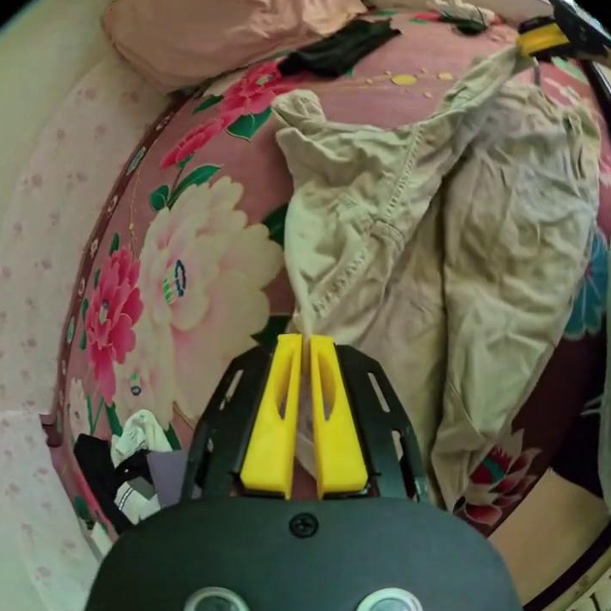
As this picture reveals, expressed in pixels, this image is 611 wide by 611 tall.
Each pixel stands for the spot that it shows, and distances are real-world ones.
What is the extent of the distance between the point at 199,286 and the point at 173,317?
10.7cm

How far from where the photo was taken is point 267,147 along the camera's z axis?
513 millimetres

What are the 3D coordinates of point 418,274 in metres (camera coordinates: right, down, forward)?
(0.142, -0.042, 0.285)

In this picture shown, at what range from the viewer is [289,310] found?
34.9cm

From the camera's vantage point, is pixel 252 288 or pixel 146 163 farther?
pixel 146 163

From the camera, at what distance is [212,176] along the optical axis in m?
0.585

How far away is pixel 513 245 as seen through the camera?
21.6cm

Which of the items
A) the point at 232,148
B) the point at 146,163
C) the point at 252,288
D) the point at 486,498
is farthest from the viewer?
the point at 146,163

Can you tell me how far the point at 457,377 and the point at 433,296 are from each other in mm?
106

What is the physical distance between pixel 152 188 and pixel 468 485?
4.032 ft

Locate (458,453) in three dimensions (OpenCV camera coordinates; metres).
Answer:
(0.165, 0.152, 0.193)

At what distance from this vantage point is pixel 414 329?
26.3 cm

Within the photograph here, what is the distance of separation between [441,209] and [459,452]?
301mm

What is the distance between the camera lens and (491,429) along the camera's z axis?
0.160m

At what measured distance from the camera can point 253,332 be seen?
1.271ft

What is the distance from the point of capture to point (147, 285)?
61.9 cm

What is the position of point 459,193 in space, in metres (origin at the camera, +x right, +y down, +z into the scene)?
(0.199, -0.154, 0.264)

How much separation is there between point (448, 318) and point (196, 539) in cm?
28.5

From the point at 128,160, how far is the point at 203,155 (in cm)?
106.8

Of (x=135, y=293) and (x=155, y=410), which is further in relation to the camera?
(x=135, y=293)

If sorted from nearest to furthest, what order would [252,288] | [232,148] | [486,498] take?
[486,498]
[252,288]
[232,148]

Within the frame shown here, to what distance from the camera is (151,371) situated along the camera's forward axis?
523mm

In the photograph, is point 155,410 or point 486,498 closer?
point 486,498
